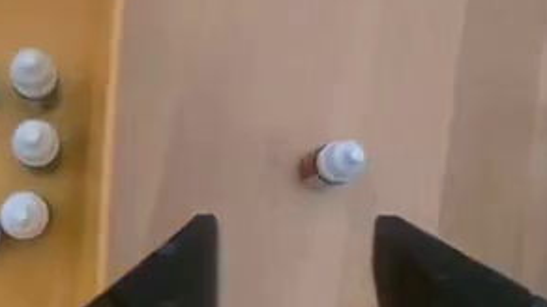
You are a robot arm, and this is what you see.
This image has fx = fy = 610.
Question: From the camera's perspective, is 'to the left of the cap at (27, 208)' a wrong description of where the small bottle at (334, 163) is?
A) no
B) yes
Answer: B

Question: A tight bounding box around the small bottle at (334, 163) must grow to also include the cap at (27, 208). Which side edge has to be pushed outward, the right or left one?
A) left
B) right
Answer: A

